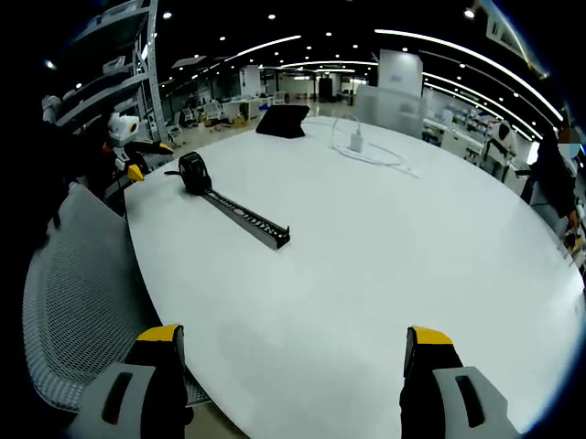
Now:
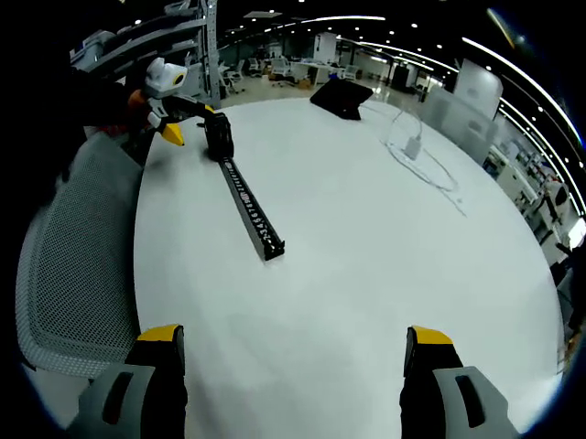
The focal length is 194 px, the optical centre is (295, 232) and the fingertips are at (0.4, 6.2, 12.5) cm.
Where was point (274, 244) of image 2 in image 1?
[280, 234]
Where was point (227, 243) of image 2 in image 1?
[237, 248]
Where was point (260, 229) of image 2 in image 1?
[263, 227]
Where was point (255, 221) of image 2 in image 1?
[257, 224]
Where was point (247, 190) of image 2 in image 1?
[238, 206]
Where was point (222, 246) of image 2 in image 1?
[234, 251]
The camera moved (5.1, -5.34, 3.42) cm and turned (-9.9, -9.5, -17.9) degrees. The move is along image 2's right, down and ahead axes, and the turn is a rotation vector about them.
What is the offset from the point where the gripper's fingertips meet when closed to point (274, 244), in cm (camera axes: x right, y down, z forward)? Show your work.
Match in image 1: (280, 234)
Lens distortion: small
Without the rotation = (280, 234) rotated by (9.9, 9.5, 17.9) degrees = (317, 201)
Disparity in x = 317 - 274 = 43 px
Pixels from centre = 317 - 295 = 22 px
Depth = (focal length · move right - pixels from centre · move ahead) / disparity = (194 · 5.1 - 22 · 3.42) / 43 = (989.4 - 75.24) / 43 = 914.16 / 43 = 21.3 cm
Right of the camera = (x - centre x) · depth / focal length = (274 - 295) · 21.3 / 194 = -2.3 cm
Down from the camera = (y - centre y) · depth / focal length = (244 - 232) · 21.3 / 194 = 1.3 cm
From the fingertips = (right, down, depth) - fingertips = (-2.3, 1.3, 21.3) - (0.4, 6.2, 12.5) = (-2.7, -4.9, 8.8) cm
Would the fingertips close on that exact spot? no
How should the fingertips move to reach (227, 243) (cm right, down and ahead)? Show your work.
Match in image 1: (237, 248)
Lens distortion: small
Without the rotation = (237, 248) rotated by (9.9, 9.5, 17.9) degrees = (273, 202)
Disparity in x = 273 - 227 = 46 px
Pixels from centre = 273 - 295 = -22 px
Depth = (focal length · move right - pixels from centre · move ahead) / disparity = (194 · 5.1 - (-22) · 3.42) / 46 = (989.4 - (-75.24)) / 46 = 1064.64 / 46 = 23.1 cm
Right of the camera ≈ -8.4 cm
Down from the camera ≈ 1.4 cm
From the fingertips = (right, down, depth) - fingertips = (-8.4, 1.4, 23.1) - (0.4, 6.2, 12.5) = (-8.8, -4.8, 10.6) cm
Would the fingertips close on that exact spot? no
